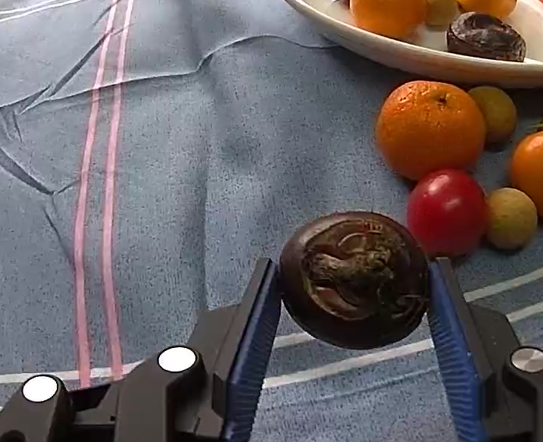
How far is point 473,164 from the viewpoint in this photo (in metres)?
0.175

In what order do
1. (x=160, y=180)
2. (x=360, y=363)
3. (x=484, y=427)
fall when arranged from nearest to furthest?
(x=484, y=427)
(x=360, y=363)
(x=160, y=180)

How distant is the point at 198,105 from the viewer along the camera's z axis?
0.239 metres

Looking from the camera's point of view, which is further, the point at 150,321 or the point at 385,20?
the point at 385,20

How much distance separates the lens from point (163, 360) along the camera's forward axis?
82 millimetres

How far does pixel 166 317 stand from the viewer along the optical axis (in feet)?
0.553

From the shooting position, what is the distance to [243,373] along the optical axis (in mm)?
85

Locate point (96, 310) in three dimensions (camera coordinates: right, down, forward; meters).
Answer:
(-0.069, 0.036, 0.173)

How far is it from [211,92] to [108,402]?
18.9cm

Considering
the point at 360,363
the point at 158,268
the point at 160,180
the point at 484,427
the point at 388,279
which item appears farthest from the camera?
the point at 160,180

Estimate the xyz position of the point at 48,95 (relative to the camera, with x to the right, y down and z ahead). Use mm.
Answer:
(-140, -71, 258)

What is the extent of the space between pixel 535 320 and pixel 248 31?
20.8 cm

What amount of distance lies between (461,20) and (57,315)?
23.9 cm

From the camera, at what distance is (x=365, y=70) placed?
23.0cm

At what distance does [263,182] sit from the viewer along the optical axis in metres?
0.201

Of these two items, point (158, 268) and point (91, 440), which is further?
point (158, 268)

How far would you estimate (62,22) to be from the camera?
0.308 m

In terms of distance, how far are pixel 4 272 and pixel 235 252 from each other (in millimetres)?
107

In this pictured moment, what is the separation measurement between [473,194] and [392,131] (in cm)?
4.2

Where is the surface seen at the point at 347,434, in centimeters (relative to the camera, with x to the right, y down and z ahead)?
(2.1, 6.7, 13.4)

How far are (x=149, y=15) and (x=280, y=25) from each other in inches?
4.07

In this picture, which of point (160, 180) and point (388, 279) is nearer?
point (388, 279)

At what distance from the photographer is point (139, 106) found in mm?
243
